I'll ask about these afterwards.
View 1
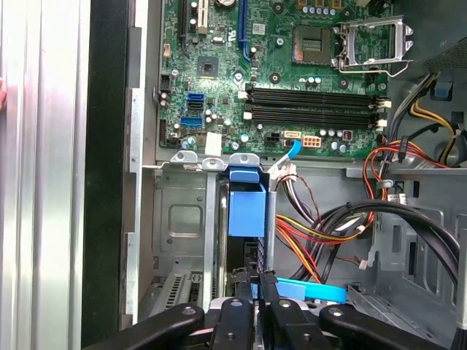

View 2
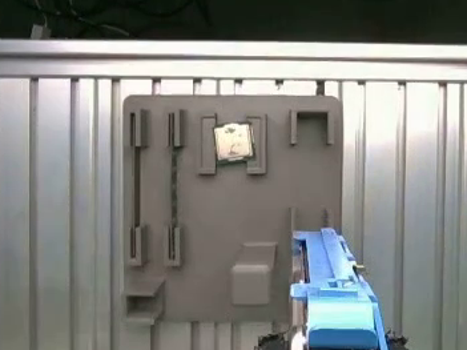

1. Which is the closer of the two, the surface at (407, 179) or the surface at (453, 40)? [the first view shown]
surface at (453, 40)
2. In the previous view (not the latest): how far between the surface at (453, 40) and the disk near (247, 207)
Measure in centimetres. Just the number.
23.3
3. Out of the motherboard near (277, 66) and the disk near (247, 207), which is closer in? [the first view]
disk
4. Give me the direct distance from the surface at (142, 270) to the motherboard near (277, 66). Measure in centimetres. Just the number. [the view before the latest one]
24.7
